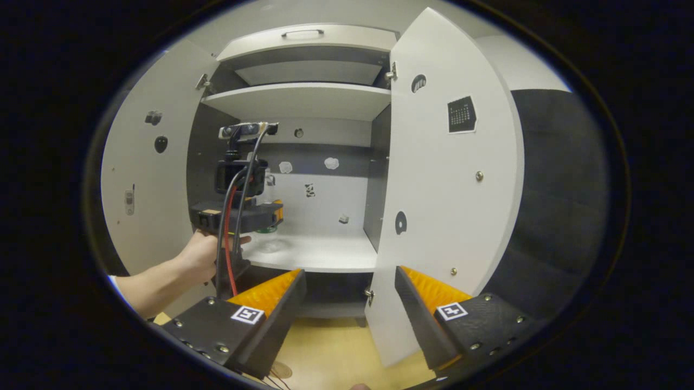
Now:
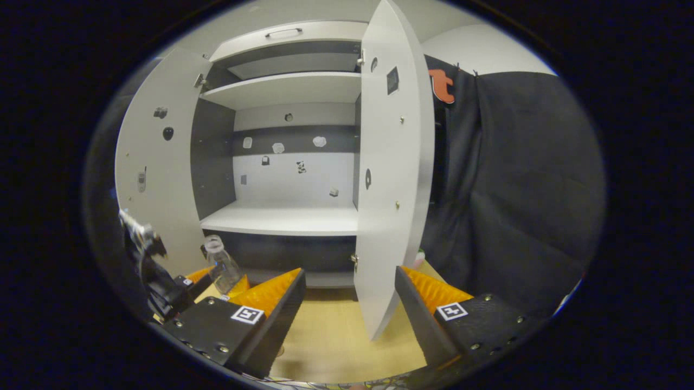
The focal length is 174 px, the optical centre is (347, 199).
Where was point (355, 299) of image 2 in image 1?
[365, 325]
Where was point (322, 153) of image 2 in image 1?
[333, 176]
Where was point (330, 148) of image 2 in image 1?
[342, 171]
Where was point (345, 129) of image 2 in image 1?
[361, 151]
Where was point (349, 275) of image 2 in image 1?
[359, 306]
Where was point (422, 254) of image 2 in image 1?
hidden
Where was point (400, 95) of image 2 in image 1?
[478, 138]
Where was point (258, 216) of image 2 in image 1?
[262, 245]
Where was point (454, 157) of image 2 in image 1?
hidden
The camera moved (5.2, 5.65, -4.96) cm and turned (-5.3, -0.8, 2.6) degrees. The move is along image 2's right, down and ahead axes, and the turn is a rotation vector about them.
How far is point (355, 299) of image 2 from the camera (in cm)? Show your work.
Same point in image 1: (365, 325)
Lens distortion: too large to triangulate
Depth ≈ 54.6 cm
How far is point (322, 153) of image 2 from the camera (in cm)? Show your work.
Same point in image 1: (333, 176)
Lens distortion: too large to triangulate
Depth ≈ 63.9 cm
